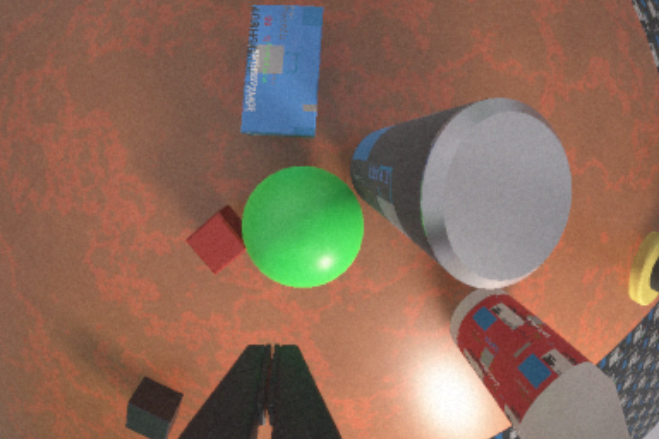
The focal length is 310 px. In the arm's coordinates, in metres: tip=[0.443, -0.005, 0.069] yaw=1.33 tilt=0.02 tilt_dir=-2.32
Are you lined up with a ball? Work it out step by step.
Ball: pixel (302, 227)
Where the gripper would land: (284, 284)
Offset right in the picture ≈ 0.010 m
Offset up in the picture ≈ 0.033 m
Picture right, in the arm's axes = (cos(yaw), sin(yaw)) = (cos(1.33), sin(1.33)) = (0.238, 0.971)
Picture up, in the arm's axes = (-sin(yaw), cos(yaw)) = (-0.971, 0.238)
Move = offset right × picture right + offset up × picture up = 0.010 × (0.238, 0.971) + 0.033 × (-0.971, 0.238) = (-0.030, 0.018) m
New position = tip + move = (0.443, -0.005) + (-0.030, 0.018) = (0.413, 0.013) m
Length of the move = √((-0.030)² + 0.018²) = 0.035 m
Lined up (within 0.02 m)? 0.035 ≥ 0.02, so no
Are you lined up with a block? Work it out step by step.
Block: pixel (218, 239)
Where the gripper would land: (284, 284)
Offset right in the picture ≈ -0.039 m
Offset up in the picture ≈ 0.018 m
Picture right, in the arm's axes = (cos(yaw), sin(yaw)) = (cos(1.33), sin(1.33)) = (0.238, 0.971)
Picture up, in the arm's axes = (-sin(yaw), cos(yaw)) = (-0.971, 0.238)
Move = offset right × picture right + offset up × picture up = -0.039 × (0.238, 0.971) + 0.018 × (-0.971, 0.238) = (-0.027, -0.034) m
New position = tip + move = (0.443, -0.005) + (-0.027, -0.034) = (0.416, -0.039) m
Length of the move = √((-0.027)² + (-0.034)²) = 0.043 m
Lined up (within 0.02 m)? 0.043 ≥ 0.02, so no
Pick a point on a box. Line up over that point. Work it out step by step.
Box: pixel (282, 71)
Where the gripper would land: (284, 284)
Offset right in the picture ≈ -0.001 m
Offset up in the picture ≈ 0.114 m
Picture right, in the arm's axes = (cos(yaw), sin(yaw)) = (cos(1.33), sin(1.33)) = (0.238, 0.971)
Picture up, in the arm's axes = (-sin(yaw), cos(yaw)) = (-0.971, 0.238)
Move = offset right × picture right + offset up × picture up = -0.001 × (0.238, 0.971) + 0.114 × (-0.971, 0.238) = (-0.111, 0.026) m
New position = tip + move = (0.443, -0.005) + (-0.111, 0.026) = (0.332, 0.021) m
Length of the move = √((-0.111)² + 0.026²) = 0.114 m
Lined up already (within 0.02 m)? 0.114 ≥ 0.02, so no
